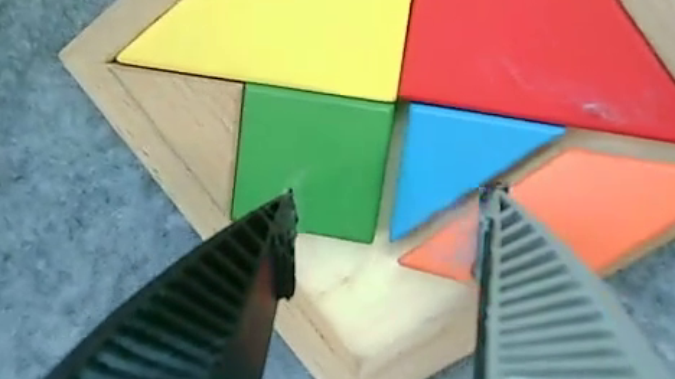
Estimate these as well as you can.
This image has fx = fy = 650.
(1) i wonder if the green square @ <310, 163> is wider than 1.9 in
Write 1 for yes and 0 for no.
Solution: 0
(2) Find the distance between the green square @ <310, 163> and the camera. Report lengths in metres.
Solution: 0.153 m
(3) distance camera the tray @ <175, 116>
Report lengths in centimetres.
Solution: 15.7 cm
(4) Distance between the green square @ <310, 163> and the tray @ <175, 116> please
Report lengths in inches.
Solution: 1.4 in
